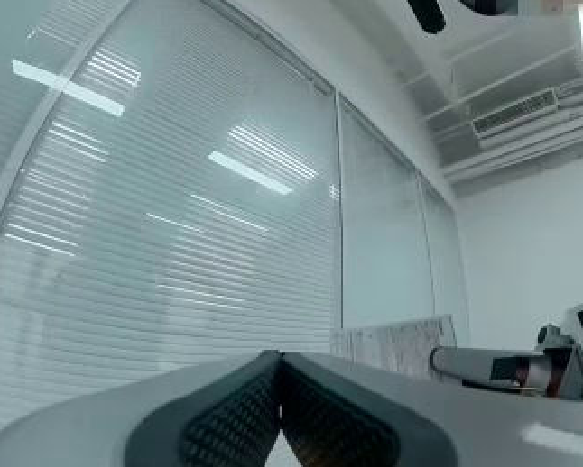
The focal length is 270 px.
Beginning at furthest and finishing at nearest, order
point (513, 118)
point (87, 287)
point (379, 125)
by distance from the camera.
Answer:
1. point (513, 118)
2. point (379, 125)
3. point (87, 287)

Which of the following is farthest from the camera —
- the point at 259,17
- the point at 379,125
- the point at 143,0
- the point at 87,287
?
the point at 379,125

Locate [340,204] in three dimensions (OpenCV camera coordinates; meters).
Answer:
(0.220, -0.130, 1.215)

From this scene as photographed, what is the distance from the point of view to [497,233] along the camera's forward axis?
2.62 m

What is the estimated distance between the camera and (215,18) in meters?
0.94

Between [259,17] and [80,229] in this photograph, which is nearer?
[80,229]

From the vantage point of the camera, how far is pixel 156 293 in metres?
0.60

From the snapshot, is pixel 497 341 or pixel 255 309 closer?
pixel 255 309

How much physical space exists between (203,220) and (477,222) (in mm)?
3132

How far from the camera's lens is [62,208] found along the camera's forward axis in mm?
480

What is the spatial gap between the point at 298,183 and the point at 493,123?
8.991ft

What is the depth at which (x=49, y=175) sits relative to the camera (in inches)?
18.35

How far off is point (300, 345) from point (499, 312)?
2588 millimetres

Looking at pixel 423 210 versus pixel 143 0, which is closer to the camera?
pixel 143 0

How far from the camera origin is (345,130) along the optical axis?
143.3cm

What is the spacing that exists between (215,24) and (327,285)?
117.4cm

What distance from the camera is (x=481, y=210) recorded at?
9.204 ft

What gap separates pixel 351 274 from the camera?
1.16 meters

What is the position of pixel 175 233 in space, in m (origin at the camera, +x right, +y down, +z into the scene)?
(-0.300, 0.001, 0.670)

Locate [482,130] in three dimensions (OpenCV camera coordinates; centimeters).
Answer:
(203.3, -106.3, 246.1)

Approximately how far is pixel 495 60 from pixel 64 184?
11.867 feet

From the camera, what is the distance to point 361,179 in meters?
1.42

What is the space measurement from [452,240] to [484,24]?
2.17 metres
